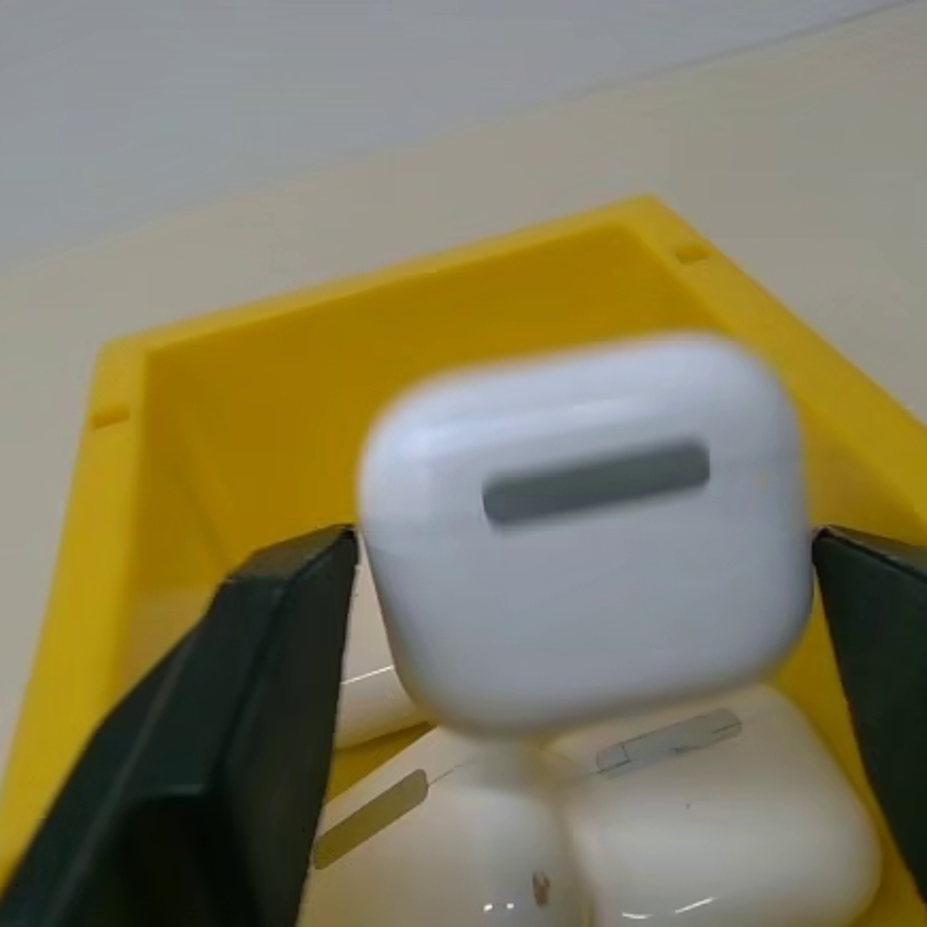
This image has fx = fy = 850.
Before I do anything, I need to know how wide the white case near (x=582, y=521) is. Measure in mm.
48 mm
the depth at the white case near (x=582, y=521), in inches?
3.5 in
